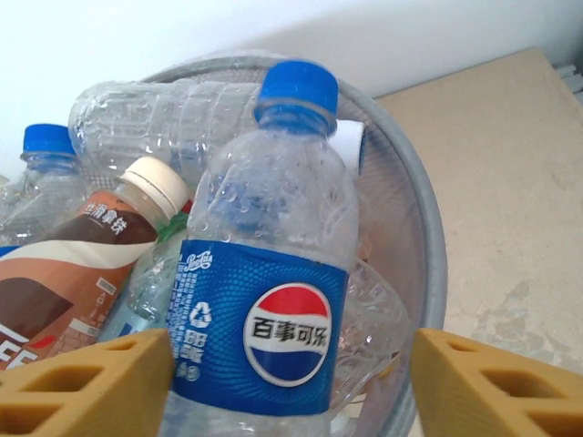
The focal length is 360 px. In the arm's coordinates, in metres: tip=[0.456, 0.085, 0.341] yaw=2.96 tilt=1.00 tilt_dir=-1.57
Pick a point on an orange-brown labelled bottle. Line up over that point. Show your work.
Orange-brown labelled bottle: at (61, 281)
Spot straight below the gripper: (291, 345)
Error right in the picture ≈ -0.097 m
Error up in the picture ≈ 0.029 m
Picture right, in the arm's axes = (cos(yaw), sin(yaw)) = (cos(2.96), sin(2.96)) = (-0.984, 0.181)
Picture up, in the arm's axes = (-sin(yaw), cos(yaw)) = (-0.181, -0.984)
Move = error right * picture right + error up * picture up = -0.097 * (-0.984, 0.181) + 0.029 * (-0.181, -0.984) = (0.090, -0.046) m
New position = tip + move = (0.456, 0.085) + (0.090, -0.046) = (0.546, 0.039) m
Distance to move = sqrt(0.090^2 + (-0.046)^2) = 0.101 m
Lined up before moving (within 0.02 m)? 0.101 >= 0.02, so no
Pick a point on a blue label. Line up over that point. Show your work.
Blue label: at (256, 313)
Spot straight below the gripper: (291, 345)
Error right in the picture ≈ -0.006 m
Error up in the picture ≈ 0.006 m
Picture right, in the arm's axes = (cos(yaw), sin(yaw)) = (cos(2.96), sin(2.96)) = (-0.984, 0.181)
Picture up, in the arm's axes = (-sin(yaw), cos(yaw)) = (-0.181, -0.984)
Move = error right * picture right + error up * picture up = -0.006 * (-0.984, 0.181) + 0.006 * (-0.181, -0.984) = (0.005, -0.007) m
New position = tip + move = (0.456, 0.085) + (0.005, -0.007) = (0.461, 0.078) m
Distance to move = sqrt(0.005^2 + (-0.007)^2) = 0.009 m
Lined up before moving (within 0.02 m)? 0.009 < 0.02, so yes
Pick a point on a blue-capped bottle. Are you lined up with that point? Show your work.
Blue-capped bottle: at (268, 257)
Spot straight below the gripper: (291, 345)
Error right in the picture ≈ -0.003 m
Error up in the picture ≈ 0.020 m
Picture right, in the arm's axes = (cos(yaw), sin(yaw)) = (cos(2.96), sin(2.96)) = (-0.984, 0.181)
Picture up, in the arm's axes = (-sin(yaw), cos(yaw)) = (-0.181, -0.984)
Move = error right * picture right + error up * picture up = -0.003 * (-0.984, 0.181) + 0.020 * (-0.181, -0.984) = (-0.001, -0.020) m
New position = tip + move = (0.456, 0.085) + (-0.001, -0.020) = (0.455, 0.065) m
Distance to move = sqrt((-0.001)^2 + (-0.020)^2) = 0.02002 m
Lined up (within 0.02 m)? 0.02002 >= 0.02, so no
